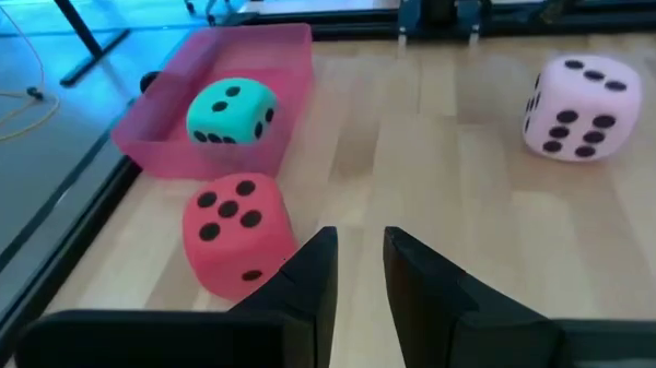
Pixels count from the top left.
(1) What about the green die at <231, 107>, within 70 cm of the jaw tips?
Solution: yep
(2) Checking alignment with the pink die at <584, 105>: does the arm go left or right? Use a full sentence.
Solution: In this image, the pink die at <584, 105> sits on the gripper's right.
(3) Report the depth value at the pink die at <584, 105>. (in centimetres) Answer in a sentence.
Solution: The distance from the camera to the pink die at <584, 105> comes out to 31.1 cm.
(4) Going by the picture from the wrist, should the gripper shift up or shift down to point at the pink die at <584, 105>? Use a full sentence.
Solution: To face the pink die at <584, 105> head-on, the arm should shift in its camera frame up.
